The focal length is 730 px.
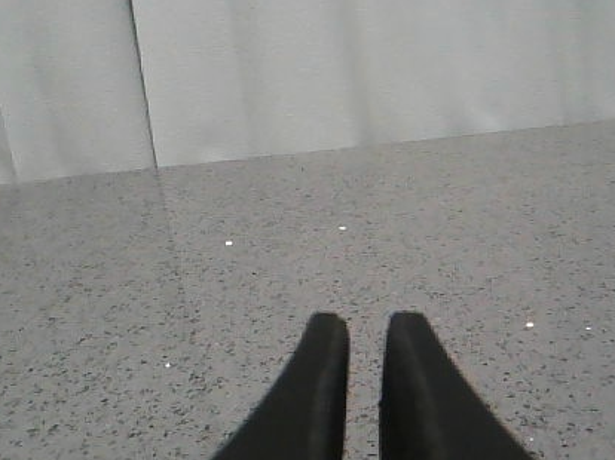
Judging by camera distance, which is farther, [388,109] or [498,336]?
[388,109]

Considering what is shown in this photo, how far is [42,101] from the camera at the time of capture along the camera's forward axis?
61.9 centimetres

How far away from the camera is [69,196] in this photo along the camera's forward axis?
1.963ft

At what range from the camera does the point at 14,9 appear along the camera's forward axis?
584 millimetres

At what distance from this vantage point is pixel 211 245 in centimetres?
47.1

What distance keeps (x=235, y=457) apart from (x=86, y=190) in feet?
1.844

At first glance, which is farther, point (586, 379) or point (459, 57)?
point (459, 57)

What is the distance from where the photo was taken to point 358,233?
18.04 inches

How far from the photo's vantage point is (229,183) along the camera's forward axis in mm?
582

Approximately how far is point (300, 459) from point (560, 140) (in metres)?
0.556

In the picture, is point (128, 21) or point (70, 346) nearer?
point (70, 346)

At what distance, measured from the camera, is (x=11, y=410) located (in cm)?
33.1

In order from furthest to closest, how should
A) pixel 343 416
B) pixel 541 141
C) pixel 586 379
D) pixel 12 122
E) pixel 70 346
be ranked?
pixel 12 122, pixel 541 141, pixel 70 346, pixel 586 379, pixel 343 416

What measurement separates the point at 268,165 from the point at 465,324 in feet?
1.018

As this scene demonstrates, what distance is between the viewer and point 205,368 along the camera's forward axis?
339mm

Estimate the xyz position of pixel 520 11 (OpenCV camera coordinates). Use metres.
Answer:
(0.178, -0.183, 0.589)

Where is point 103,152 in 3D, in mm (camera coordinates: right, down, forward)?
(-173, -67, 638)

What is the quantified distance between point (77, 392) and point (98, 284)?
0.363 feet

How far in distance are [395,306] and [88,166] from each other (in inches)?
14.61

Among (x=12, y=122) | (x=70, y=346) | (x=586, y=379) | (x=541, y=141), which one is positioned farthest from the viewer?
(x=12, y=122)

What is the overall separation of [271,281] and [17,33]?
1.089ft

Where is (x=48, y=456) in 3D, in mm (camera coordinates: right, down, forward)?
(-97, 84, 298)

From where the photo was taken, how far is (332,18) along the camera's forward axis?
597 millimetres
